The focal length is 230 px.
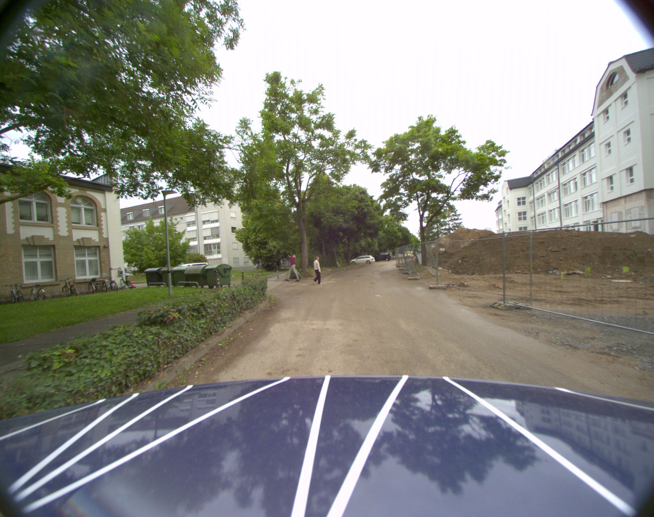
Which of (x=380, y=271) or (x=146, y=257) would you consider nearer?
(x=380, y=271)

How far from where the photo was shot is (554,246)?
41.5 feet

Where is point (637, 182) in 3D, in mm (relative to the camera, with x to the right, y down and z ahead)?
(30012, -7564, 22254)

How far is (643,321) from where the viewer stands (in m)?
5.16

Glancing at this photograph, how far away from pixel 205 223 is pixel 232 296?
49093mm

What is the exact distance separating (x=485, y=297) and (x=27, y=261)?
24210mm

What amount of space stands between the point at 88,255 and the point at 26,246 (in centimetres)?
303

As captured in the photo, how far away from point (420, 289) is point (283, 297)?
6335 millimetres

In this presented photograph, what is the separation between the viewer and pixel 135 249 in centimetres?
3174

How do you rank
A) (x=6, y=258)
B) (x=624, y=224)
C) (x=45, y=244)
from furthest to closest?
(x=624, y=224), (x=45, y=244), (x=6, y=258)

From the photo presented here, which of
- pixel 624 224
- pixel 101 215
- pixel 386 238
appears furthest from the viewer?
pixel 386 238

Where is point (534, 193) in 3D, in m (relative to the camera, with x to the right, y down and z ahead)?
(51.92, -17.03, 57.95)

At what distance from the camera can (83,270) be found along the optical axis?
16113 millimetres

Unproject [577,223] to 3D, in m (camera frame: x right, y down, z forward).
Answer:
(43.52, -6.55, 40.13)

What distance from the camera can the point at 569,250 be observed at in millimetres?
12060

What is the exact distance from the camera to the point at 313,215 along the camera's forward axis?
20567mm

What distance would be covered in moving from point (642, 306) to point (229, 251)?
154ft

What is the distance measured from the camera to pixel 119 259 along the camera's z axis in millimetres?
17295

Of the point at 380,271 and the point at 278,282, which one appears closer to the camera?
the point at 278,282

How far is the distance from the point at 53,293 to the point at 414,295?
69.8 feet

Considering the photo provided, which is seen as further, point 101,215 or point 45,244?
point 101,215

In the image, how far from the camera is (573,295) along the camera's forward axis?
7.57 m

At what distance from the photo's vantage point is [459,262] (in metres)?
16.9
